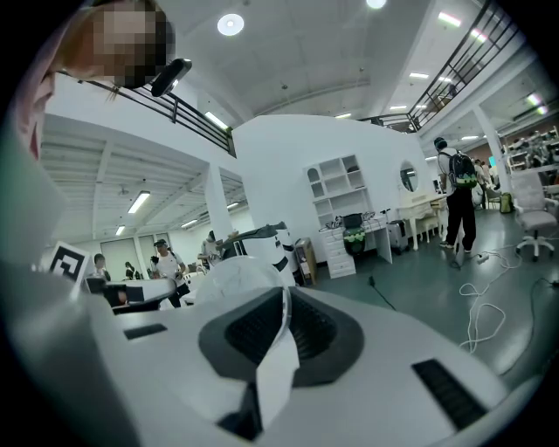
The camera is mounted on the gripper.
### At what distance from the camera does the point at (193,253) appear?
Approximately 499.4 centimeters

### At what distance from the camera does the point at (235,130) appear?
Approximately 273.9 centimeters

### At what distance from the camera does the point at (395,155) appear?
Approximately 193.6 centimeters

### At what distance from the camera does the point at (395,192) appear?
Approximately 199.5 centimeters

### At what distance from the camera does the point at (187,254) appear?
Approximately 492.8 centimeters

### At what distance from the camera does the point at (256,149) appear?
Approximately 261.5 centimeters

